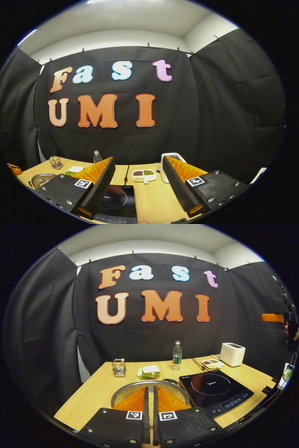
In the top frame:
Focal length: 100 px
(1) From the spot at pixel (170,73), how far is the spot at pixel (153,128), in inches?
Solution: around 24.9in
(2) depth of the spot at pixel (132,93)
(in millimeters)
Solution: around 811mm
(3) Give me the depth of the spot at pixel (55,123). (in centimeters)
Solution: around 62.2cm
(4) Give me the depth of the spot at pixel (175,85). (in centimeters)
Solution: around 90.7cm
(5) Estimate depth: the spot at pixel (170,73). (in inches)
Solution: around 36.2in
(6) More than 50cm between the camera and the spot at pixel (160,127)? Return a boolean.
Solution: true
